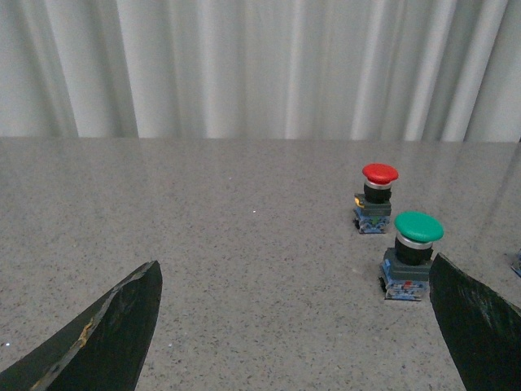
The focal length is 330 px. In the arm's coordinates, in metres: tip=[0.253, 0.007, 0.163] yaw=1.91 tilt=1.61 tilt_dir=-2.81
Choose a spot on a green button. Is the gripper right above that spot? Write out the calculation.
Green button: pixel (411, 254)
Going straight down, the gripper lands: below the picture
Offset right in the picture ≈ 0.119 m
Offset up in the picture ≈ 0.135 m
Picture right, in the arm's axes = (cos(yaw), sin(yaw)) = (cos(1.91), sin(1.91)) = (-0.333, 0.943)
Picture up, in the arm's axes = (-sin(yaw), cos(yaw)) = (-0.943, -0.333)
Move = offset right · picture right + offset up · picture up = 0.119 · (-0.333, 0.943) + 0.135 · (-0.943, -0.333) = (-0.167, 0.067) m
Target = tip + move = (0.253, 0.007) + (-0.167, 0.067) = (0.086, 0.074) m
Length of the move = √((-0.167)² + 0.067²) = 0.180 m
Lined up (within 0.02 m)? 0.180 ≥ 0.02, so no
